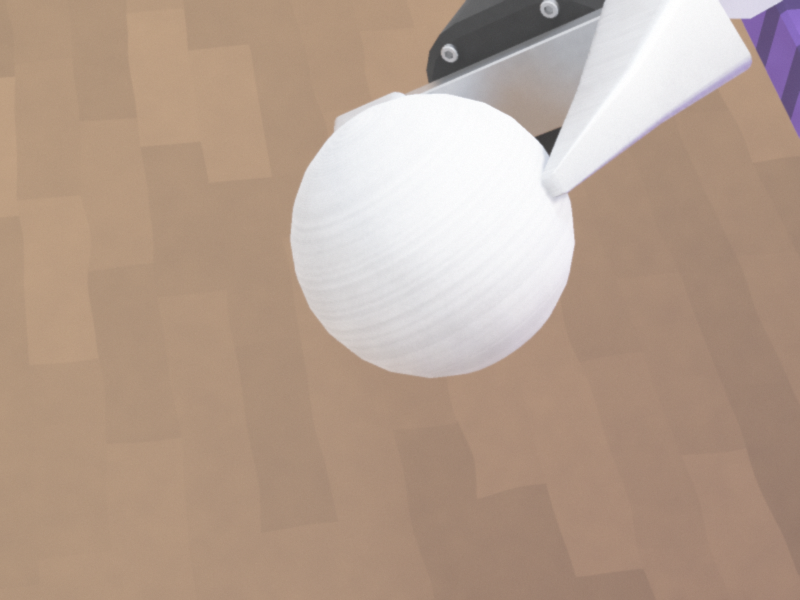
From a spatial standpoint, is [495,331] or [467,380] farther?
[467,380]

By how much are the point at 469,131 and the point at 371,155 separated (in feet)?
0.074

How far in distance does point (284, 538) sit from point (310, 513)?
31mm

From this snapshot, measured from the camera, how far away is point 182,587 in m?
1.295

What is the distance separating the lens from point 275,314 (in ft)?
4.860

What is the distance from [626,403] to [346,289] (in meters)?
1.089

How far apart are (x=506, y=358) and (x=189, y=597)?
357 millimetres

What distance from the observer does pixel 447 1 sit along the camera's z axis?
1.780 metres

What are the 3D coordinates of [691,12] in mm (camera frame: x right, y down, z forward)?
(68, -67, 391)

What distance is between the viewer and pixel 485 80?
43.9 centimetres

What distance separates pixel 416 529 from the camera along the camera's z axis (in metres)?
1.340

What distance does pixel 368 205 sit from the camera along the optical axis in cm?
36.4

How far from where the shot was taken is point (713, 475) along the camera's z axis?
4.561 feet

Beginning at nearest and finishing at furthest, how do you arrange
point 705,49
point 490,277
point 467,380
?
point 490,277 → point 705,49 → point 467,380

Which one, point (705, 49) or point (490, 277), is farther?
point (705, 49)

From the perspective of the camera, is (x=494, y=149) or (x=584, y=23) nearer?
(x=494, y=149)

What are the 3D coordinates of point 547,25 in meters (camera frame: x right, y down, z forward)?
(0.038, -0.070, 0.427)

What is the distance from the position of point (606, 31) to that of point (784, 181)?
4.167 feet

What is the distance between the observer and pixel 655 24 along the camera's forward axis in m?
0.387

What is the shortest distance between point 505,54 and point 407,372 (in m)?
0.097

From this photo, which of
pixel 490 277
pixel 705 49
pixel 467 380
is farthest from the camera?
pixel 467 380

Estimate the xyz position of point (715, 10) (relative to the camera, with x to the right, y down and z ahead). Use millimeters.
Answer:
(75, -69, 395)

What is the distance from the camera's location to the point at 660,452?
1.403 metres
